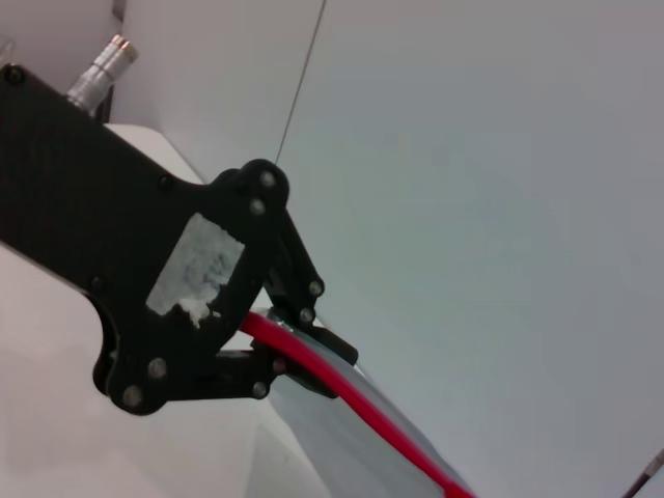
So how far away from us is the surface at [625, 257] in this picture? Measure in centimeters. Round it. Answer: roughly 35 centimeters
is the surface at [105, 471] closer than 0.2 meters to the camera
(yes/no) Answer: no
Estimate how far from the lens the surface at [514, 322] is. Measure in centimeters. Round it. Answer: roughly 40 centimeters
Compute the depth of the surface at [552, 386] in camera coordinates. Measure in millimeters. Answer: roughly 384 millimeters
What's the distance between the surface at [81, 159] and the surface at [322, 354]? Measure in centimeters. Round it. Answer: roughly 8 centimeters
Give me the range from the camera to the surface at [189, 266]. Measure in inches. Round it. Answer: roughly 6 inches
